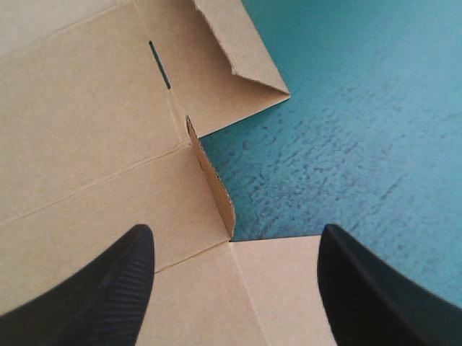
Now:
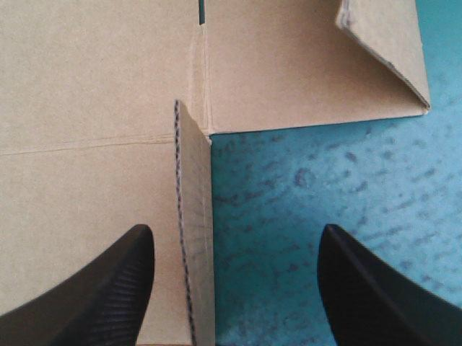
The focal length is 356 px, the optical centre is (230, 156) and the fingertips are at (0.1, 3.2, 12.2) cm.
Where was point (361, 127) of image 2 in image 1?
[264, 112]
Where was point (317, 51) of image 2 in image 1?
[231, 85]
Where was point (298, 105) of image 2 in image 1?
[232, 112]
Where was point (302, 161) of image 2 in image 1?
[243, 137]
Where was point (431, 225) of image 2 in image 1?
[309, 145]
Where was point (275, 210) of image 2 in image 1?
[238, 165]
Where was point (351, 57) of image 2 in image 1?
[246, 83]
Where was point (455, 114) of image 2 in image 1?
[301, 93]
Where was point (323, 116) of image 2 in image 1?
[245, 113]
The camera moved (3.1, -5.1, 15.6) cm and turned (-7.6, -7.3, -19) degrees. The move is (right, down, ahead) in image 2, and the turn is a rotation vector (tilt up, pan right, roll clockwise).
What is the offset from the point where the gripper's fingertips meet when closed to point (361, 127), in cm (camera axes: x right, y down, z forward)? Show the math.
Match in image 1: (264, 112)
Lens distortion: small
With the camera's turn undone = (264, 112) rotated by (7.6, 7.3, 19) degrees = (332, 84)
Parallax in y = 84 - 127 = -43 px
Pixels from centre = 84 - 156 = -72 px
Depth = (focal length · move down - pixels from centre · move ahead) / parallax = (356 · (-5.1) - (-72) · 15.6) / (-43) = (-1815.6 - (-1123.2)) / (-43) = -692.4 / (-43) = 16.1 cm
Right of the camera = (x - centre x) · depth / focal length = (361 - 230) · 16.1 / 356 = 5.9 cm
Down from the camera = (y - centre y) · depth / focal length = (127 - 156) · 16.1 / 356 = -1.3 cm
Offset = (right, down, depth) - fingertips = (5.9, -1.3, 16.1) - (0.1, 3.2, 12.2) = (5.8, -4.5, 3.9) cm
Between the fingers? no
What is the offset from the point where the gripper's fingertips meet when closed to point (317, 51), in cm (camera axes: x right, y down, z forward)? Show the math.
Match in image 1: (231, 85)
Lens distortion: small
With the camera's turn undone = (231, 85) rotated by (7.6, 7.3, 19) degrees = (309, 46)
Parallax in x = 309 - 317 = -8 px, too small to triangulate
Estimated depth ≈ 17.8 cm
Right of the camera = (x - centre x) · depth / focal length = (317 - 230) · 17.8 / 356 = 4.4 cm
Down from the camera = (y - centre y) · depth / focal length = (51 - 156) · 17.8 / 356 = -5.2 cm
Offset = (right, down, depth) - fingertips = (4.4, -5.2, 17.8) - (0.1, 3.2, 12.2) = (4.3, -8.4, 5.6) cm
Between the fingers? no
